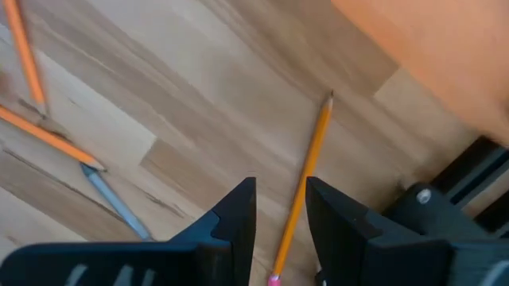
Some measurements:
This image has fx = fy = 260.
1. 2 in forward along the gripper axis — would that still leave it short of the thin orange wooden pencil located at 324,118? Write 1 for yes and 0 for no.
1
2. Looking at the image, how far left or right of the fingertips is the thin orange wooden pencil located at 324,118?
3.9 cm to the right.
